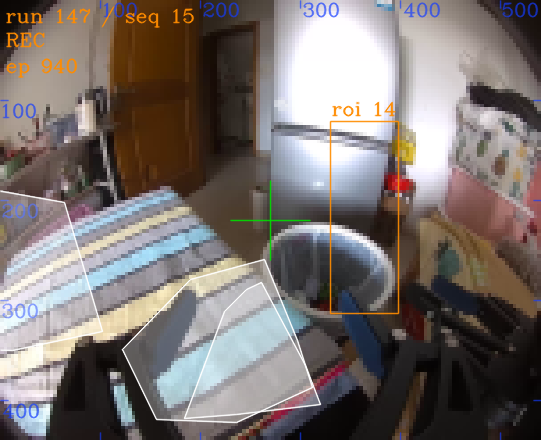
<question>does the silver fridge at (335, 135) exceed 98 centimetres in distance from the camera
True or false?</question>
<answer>false</answer>
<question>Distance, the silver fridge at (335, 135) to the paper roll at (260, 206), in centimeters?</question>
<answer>60.2</answer>
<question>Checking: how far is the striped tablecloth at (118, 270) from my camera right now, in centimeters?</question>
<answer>25.6</answer>
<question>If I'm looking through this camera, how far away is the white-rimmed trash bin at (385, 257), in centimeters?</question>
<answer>34.9</answer>
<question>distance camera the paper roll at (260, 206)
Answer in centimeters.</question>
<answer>116.1</answer>
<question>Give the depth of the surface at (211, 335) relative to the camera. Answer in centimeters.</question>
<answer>19.0</answer>
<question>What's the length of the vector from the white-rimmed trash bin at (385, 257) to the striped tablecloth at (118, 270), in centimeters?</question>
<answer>46.5</answer>
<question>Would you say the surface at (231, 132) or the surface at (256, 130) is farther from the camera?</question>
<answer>surface at (231, 132)</answer>
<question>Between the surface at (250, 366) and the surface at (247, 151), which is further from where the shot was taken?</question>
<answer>surface at (247, 151)</answer>
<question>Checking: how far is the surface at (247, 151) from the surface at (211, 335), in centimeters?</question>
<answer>305.9</answer>
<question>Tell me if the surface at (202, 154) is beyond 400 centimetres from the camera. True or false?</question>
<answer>false</answer>
